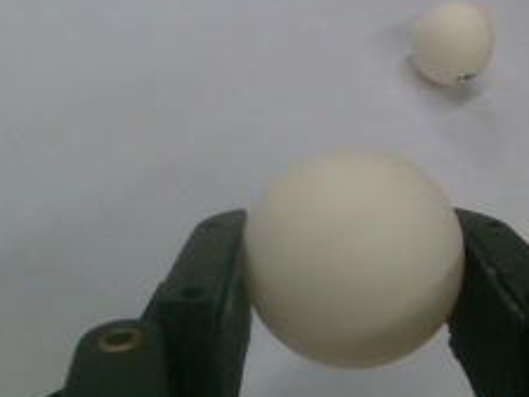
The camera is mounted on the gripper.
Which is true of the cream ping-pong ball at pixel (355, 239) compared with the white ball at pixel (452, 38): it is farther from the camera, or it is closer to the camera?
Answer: closer
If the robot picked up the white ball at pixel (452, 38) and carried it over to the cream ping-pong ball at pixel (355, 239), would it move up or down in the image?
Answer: down
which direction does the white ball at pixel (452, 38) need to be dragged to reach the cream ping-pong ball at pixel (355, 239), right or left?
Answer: left
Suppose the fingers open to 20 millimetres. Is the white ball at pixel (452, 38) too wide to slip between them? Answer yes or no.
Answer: Yes
